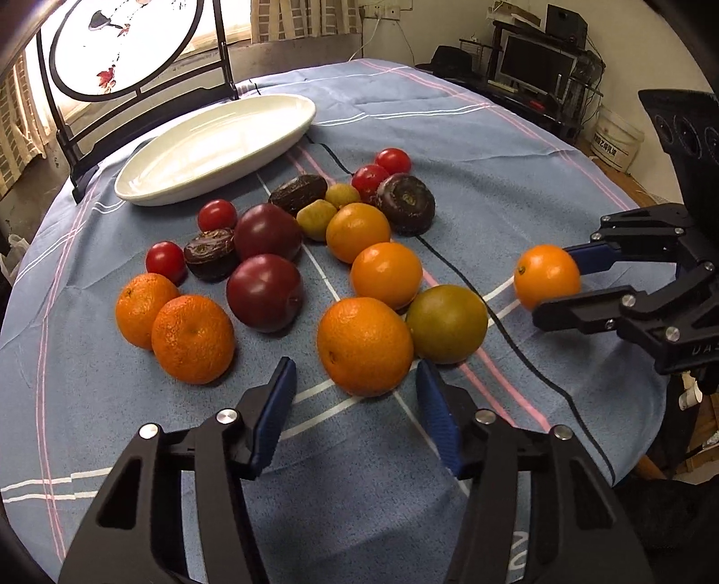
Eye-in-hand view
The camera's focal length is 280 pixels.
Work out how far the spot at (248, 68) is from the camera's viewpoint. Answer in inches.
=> 31 in.
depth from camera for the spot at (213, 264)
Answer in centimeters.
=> It's roughly 15 cm from the lens.
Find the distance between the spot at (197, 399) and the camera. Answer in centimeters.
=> That's 12 cm.
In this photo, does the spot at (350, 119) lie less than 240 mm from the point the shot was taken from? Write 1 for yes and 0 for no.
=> 0
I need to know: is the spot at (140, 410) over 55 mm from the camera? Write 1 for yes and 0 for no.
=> 1
